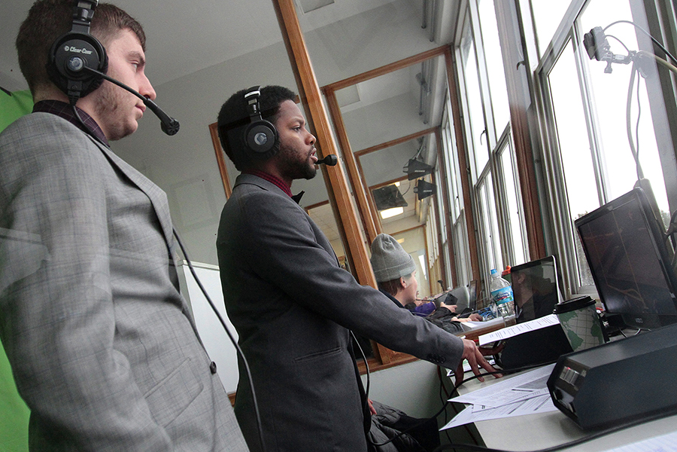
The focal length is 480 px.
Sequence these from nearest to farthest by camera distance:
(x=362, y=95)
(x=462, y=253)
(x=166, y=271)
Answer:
(x=166, y=271) → (x=362, y=95) → (x=462, y=253)

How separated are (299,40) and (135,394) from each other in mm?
1269

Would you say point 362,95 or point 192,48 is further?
point 362,95

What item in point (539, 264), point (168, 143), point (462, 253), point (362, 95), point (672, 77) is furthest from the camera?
point (462, 253)

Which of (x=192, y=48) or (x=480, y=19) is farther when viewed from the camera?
(x=480, y=19)

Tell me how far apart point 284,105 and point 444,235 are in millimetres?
1156

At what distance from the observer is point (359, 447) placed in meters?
1.10

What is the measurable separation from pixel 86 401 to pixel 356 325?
0.64m

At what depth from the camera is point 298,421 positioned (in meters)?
1.03

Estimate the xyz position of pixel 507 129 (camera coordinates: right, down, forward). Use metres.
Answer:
(0.92, -0.52, 2.63)

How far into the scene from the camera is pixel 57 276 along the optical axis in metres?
0.52

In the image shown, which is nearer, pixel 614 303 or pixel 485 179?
pixel 614 303

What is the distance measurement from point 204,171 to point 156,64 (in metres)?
0.24

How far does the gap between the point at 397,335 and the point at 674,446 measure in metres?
0.58

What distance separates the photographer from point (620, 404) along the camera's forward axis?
647 mm

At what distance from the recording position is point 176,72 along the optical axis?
968 millimetres

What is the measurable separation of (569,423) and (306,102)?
1.24 metres

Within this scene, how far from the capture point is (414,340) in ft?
3.55

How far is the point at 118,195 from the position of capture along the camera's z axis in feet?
2.07

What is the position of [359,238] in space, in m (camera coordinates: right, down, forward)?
(0.08, 0.05, 1.77)

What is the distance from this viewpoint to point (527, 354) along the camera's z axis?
1.18 meters

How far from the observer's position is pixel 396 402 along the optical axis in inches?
68.9

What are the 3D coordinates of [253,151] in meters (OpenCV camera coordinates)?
(-0.21, -0.18, 1.19)
